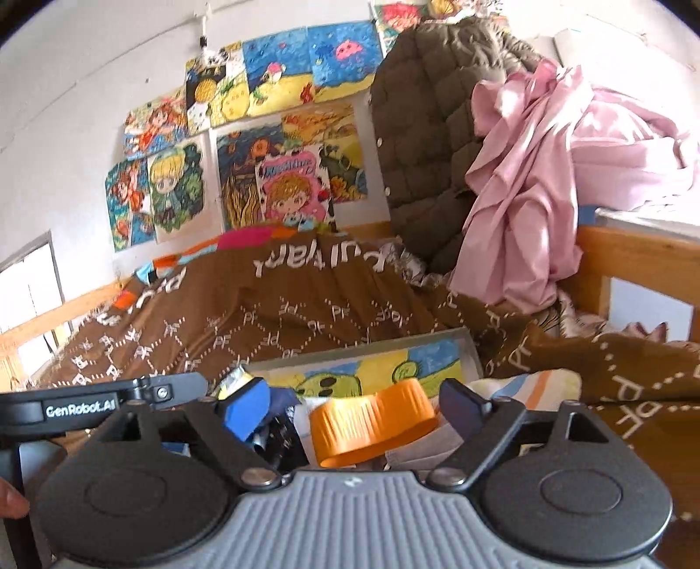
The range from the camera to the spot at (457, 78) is 0.528 metres.
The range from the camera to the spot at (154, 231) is 1.118 metres.
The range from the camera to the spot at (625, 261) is 0.265 metres.
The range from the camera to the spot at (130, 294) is 0.878 metres.
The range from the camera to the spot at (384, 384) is 0.406 metres.
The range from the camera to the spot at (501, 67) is 0.497 metres.
